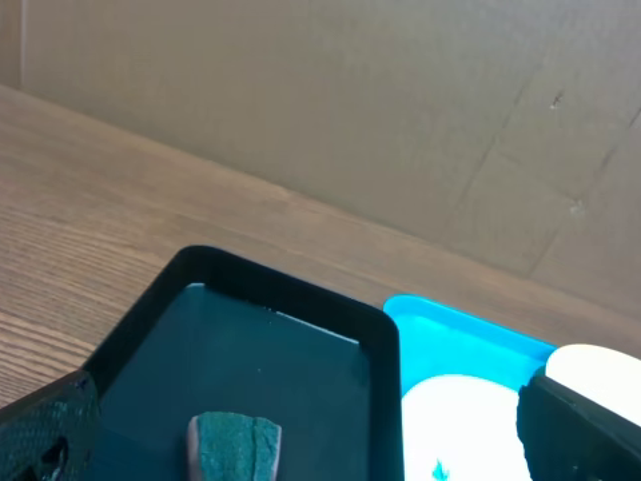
<question>How far away does the green sponge at (235, 448) sit from the point where this was shot? Answer in m.</question>
<answer>0.229 m</answer>
<question>What's the length of the vector from the narrow black tray at (270, 336) to the cyan plate at (453, 349)? Answer in m.</question>
<answer>0.186 m</answer>
<question>How far back from the lens is the narrow black tray at (270, 336)? Answer in m.</question>
<answer>0.348 m</answer>
